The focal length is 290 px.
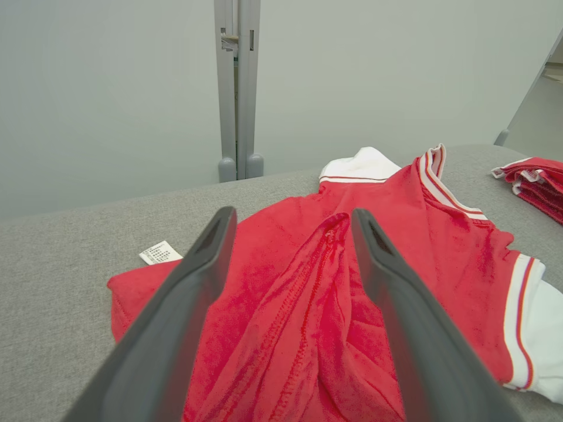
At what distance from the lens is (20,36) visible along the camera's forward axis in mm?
396

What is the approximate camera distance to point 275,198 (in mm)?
353

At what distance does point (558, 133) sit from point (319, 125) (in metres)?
2.026

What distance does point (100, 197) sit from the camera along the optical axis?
1.961 feet

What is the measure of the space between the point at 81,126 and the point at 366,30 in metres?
0.593

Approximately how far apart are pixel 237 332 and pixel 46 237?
8.85 inches

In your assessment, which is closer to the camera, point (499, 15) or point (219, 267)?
point (219, 267)

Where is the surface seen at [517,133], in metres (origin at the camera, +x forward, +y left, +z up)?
(1.687, -1.450, 0.473)

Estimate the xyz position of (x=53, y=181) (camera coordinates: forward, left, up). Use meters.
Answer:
(0.544, 0.439, 0.057)

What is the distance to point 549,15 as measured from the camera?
0.734 metres

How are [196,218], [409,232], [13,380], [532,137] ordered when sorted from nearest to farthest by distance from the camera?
[13,380], [409,232], [196,218], [532,137]

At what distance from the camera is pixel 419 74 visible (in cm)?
70.8

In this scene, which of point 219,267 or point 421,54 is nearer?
point 219,267

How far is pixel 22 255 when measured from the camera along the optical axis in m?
0.257

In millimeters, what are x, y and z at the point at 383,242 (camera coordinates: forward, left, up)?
(87, -31, -9)

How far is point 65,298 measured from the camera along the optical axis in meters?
0.224

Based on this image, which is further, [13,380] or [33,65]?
[33,65]

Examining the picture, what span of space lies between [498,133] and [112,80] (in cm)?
117.5

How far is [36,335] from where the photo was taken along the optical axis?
20.0 cm

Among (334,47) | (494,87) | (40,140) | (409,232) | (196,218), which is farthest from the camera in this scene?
(494,87)

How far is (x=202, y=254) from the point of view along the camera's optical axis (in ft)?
0.270

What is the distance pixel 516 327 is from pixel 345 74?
579 millimetres

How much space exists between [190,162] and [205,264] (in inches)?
23.25
